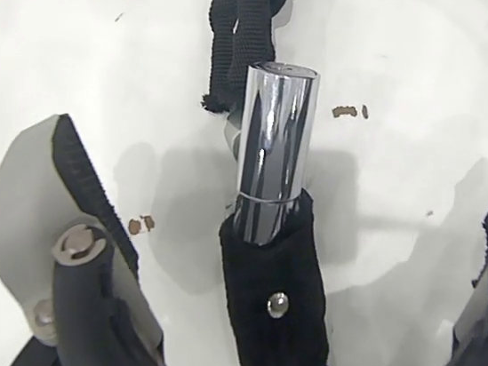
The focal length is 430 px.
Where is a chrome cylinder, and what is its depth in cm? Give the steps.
Position in the image: (275, 151)
Endpoints: (237, 149), (306, 159)
Span in pixels = sqrt((306 - 237)**2 + (159 - 149)**2) = 70 px
Real span ~ 1.9 cm
Distance = focal length * real span / span in pixels = 430 * 1.9 / 70 = 11.7 cm
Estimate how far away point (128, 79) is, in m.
0.155
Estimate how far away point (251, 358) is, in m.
0.124
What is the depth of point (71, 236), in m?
0.080
